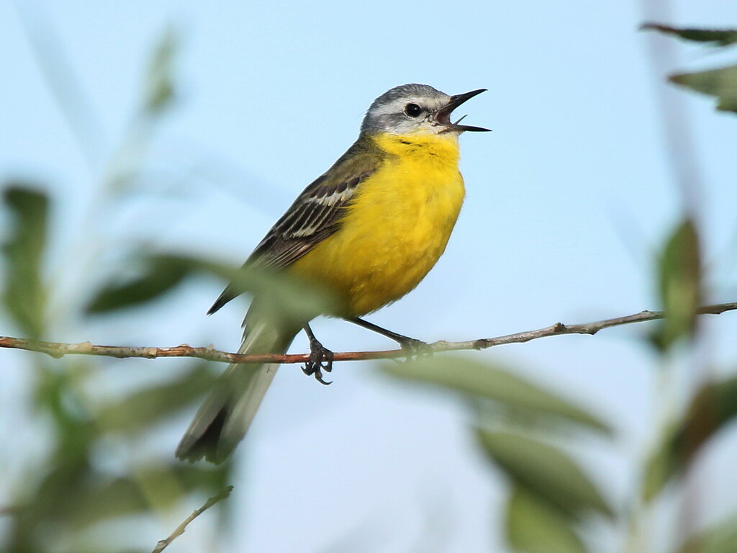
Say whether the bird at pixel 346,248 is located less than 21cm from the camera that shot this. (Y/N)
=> N
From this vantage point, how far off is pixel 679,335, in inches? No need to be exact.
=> 7in
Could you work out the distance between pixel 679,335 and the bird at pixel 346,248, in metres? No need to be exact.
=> 0.24m
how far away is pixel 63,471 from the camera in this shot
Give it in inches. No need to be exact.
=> 8in
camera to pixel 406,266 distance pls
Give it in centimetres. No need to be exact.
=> 41cm
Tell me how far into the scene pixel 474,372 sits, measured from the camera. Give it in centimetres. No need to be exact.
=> 19cm
